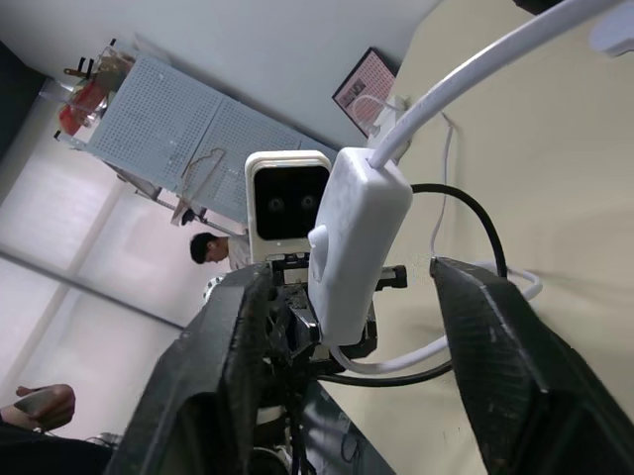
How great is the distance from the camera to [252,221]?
9.14 inches

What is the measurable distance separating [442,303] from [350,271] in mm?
23

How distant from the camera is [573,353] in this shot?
64 mm

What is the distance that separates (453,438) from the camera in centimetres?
28.7

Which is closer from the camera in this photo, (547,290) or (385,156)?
(385,156)

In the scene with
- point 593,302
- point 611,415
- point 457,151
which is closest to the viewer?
point 611,415

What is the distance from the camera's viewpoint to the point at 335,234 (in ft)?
0.32

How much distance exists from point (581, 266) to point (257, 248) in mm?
214

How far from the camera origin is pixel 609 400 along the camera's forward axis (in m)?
0.06

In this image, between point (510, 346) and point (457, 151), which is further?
point (457, 151)

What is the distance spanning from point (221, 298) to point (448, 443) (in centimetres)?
28.3

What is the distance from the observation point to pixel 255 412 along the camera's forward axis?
0.08 meters

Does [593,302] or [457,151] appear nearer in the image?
[593,302]

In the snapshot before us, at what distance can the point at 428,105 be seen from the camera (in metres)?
0.08

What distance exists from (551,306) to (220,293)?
0.27 metres

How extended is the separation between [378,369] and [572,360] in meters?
0.16

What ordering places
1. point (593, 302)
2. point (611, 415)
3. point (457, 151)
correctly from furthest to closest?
point (457, 151)
point (593, 302)
point (611, 415)

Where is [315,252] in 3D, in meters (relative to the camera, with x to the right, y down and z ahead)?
(0.001, 0.004, 0.109)

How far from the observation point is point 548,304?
269 millimetres

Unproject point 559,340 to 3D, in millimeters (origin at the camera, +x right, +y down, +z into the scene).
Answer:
(42, 17, 65)

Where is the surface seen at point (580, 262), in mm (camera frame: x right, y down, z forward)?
(180, 17, 259)

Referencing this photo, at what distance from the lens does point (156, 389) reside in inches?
2.45
